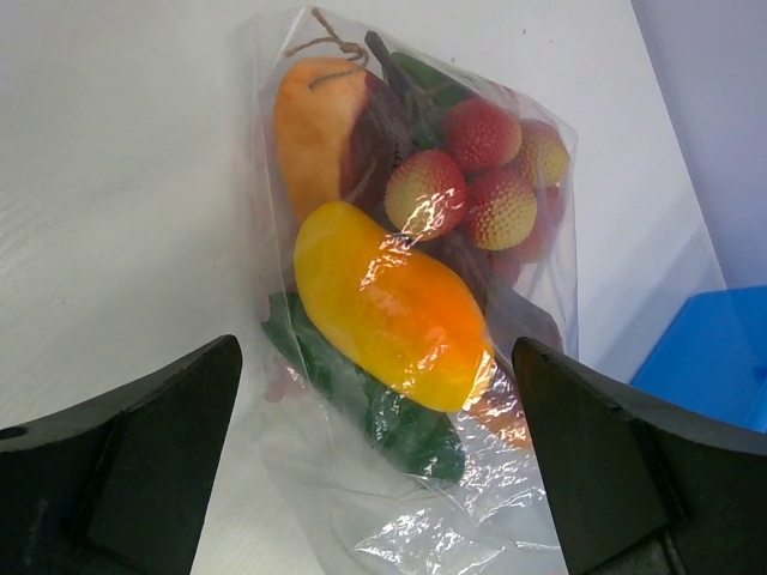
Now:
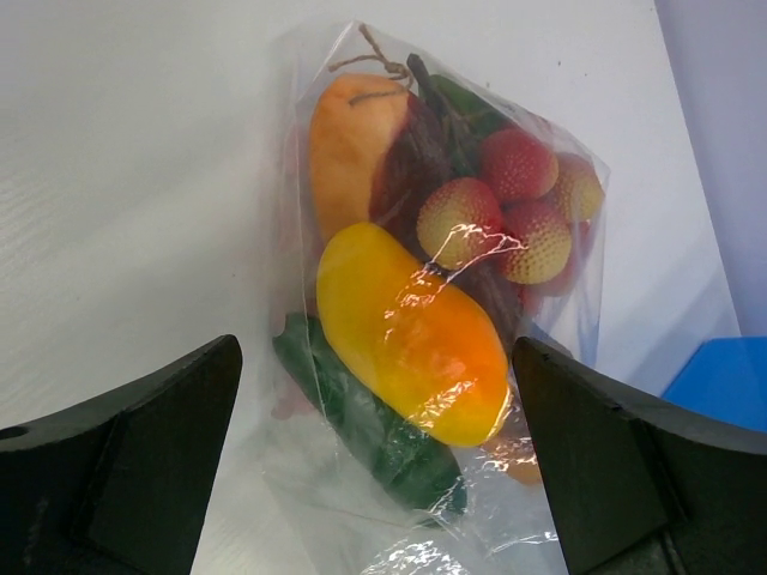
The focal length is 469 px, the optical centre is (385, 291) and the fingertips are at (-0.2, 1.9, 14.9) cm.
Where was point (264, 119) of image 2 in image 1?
[229, 110]
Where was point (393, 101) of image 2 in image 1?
[351, 80]
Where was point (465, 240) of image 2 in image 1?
[431, 210]
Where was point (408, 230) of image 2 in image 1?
[374, 204]
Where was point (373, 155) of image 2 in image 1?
[337, 135]
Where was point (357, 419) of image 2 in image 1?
[344, 393]
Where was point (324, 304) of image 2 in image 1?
[302, 284]
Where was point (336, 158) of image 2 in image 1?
[301, 142]
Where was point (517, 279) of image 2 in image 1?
[486, 246]
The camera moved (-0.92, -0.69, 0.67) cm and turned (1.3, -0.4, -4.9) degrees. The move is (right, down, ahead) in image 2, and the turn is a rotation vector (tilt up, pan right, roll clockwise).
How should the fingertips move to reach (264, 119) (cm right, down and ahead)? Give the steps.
Same point in image 1: (229, 110)
Lens distortion: small
Corrected for the turn = (229, 110) rotated by (-1.3, 0.4, 4.9) degrees = (249, 110)
Disparity in x = 249 − 264 = -15 px
Pixels from centre = 249 − 385 = -136 px
Depth = (focal length × move right − pixels from centre × move ahead) / disparity = (469 × (-0.92) − (-136) × 0.67) / (-15) = (-431.48 − (-91.12)) / (-15) = -340.36 / (-15) = 22.7 cm
Right of the camera = (x − centre x) × depth / focal length = (264 − 385) × 22.7 / 469 = -5.9 cm
Down from the camera = (y − centre y) × depth / focal length = (119 − 291) × 22.7 / 469 = -8.3 cm
Offset = (right, down, depth) − fingertips = (-5.9, -8.3, 22.7) − (-0.2, 1.9, 14.9) = (-5.7, -10.2, 7.8) cm
Between the fingers? no
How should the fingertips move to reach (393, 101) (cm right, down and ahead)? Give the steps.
Same point in image 1: (351, 80)
Lens distortion: small
Corrected for the turn = (351, 80) rotated by (-1.3, 0.4, 4.9) degrees = (372, 91)
Disparity in x = 372 − 393 = -21 px
Pixels from centre = 372 − 385 = -13 px
Depth = (focal length × move right − pixels from centre × move ahead) / disparity = (469 × (-0.92) − (-13) × 0.67) / (-21) = (-431.48 − (-8.71)) / (-21) = -422.77 / (-21) = 20.1 cm
Right of the camera = (x − centre x) × depth / focal length = (393 − 385) × 20.1 / 469 = 0.3 cm
Down from the camera = (y − centre y) × depth / focal length = (101 − 291) × 20.1 / 469 = -8.1 cm
Offset = (right, down, depth) − fingertips = (0.3, -8.1, 20.1) − (-0.2, 1.9, 14.9) = (0.5, -10.0, 5.2) cm
Between the fingers? no
